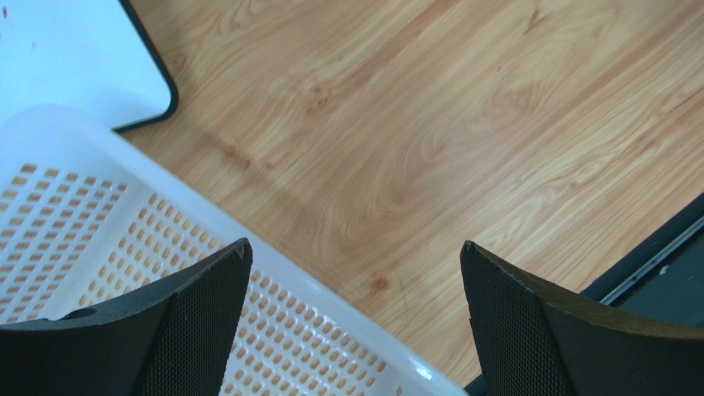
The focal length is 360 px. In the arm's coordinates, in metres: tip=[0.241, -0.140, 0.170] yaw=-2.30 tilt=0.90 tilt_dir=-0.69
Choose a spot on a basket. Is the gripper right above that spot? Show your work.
Basket: at (124, 223)
Going straight down, the gripper lands at: (366, 228)
Error right in the picture ≈ -0.214 m
Error up in the picture ≈ 0.002 m
Picture right, in the arm's axes = (cos(yaw), sin(yaw)) = (cos(-2.30), sin(-2.30)) = (-0.666, -0.746)
Picture up, in the arm's axes = (-sin(yaw), cos(yaw)) = (0.746, -0.666)
Move = error right × picture right + error up × picture up = -0.214 × (-0.666, -0.746) + 0.002 × (0.746, -0.666) = (0.144, 0.158) m
New position = tip + move = (0.241, -0.140) + (0.144, 0.158) = (0.385, 0.018) m
Distance to move = √(0.144² + 0.158²) = 0.214 m
Lined up (within 0.02 m)? 0.214 ≥ 0.02, so no
